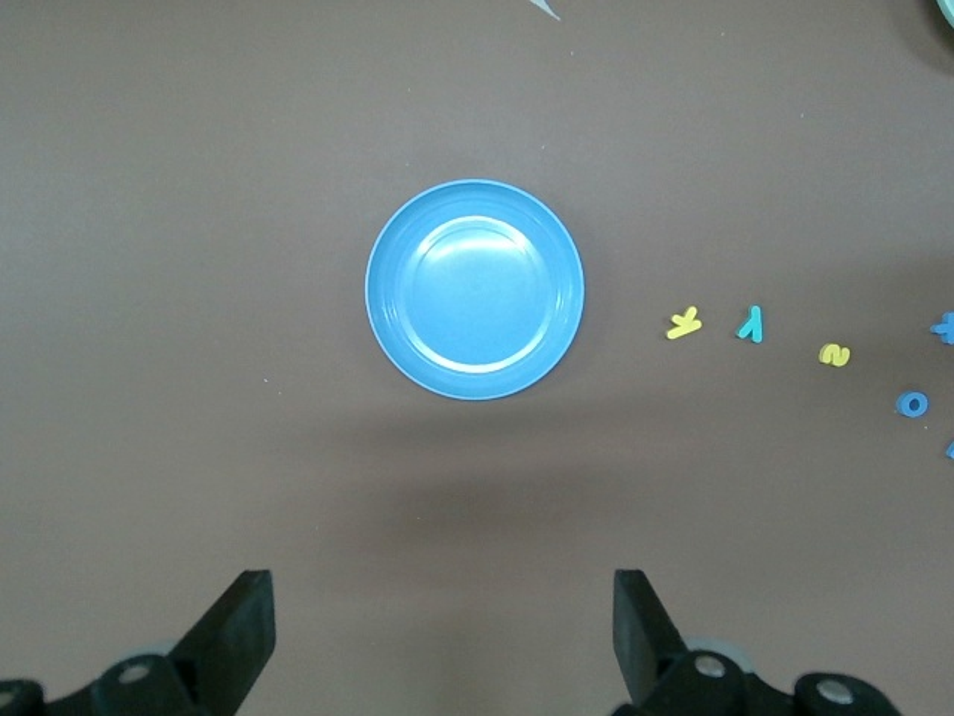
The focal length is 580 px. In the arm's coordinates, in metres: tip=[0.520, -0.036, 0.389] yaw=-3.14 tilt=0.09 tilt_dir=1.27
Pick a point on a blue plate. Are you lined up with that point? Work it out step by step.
Blue plate: at (474, 272)
Where the gripper would land: (481, 360)
Error right in the image ≈ -0.005 m
Error up in the image ≈ 0.082 m
Image right, in the arm's axes = (cos(yaw), sin(yaw)) = (cos(-3.14), sin(-3.14)) = (-1.000, -0.002)
Image up, in the arm's axes = (-sin(yaw), cos(yaw)) = (0.002, -1.000)
Move = error right · image right + error up · image up = -0.005 · (-1.000, -0.002) + 0.082 · (0.002, -1.000) = (0.005, -0.082) m
Target = tip + move = (0.520, -0.036) + (0.005, -0.082) = (0.525, -0.118) m
Length of the move = √(0.005² + (-0.082)²) = 0.082 m
Lined up (within 0.02 m)? 0.082 ≥ 0.02, so no
